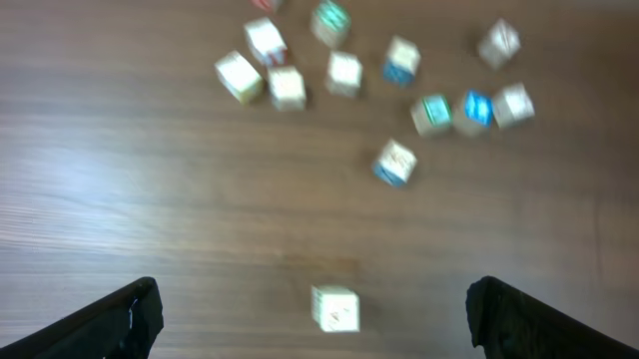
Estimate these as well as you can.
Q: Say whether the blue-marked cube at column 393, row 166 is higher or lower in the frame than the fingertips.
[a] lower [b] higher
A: [b]
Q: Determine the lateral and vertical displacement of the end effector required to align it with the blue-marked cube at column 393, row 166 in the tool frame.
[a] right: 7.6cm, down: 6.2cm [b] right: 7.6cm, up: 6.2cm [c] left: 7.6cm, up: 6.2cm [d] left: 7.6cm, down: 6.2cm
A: [a]
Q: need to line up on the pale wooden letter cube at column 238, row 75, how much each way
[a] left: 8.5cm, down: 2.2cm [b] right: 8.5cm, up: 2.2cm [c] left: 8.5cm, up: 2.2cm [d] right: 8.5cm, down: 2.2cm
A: [c]
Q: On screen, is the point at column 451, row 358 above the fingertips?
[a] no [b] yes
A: [a]
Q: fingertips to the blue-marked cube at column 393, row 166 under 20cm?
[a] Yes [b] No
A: [b]
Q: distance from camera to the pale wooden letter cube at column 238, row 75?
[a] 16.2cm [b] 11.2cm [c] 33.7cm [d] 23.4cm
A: [c]
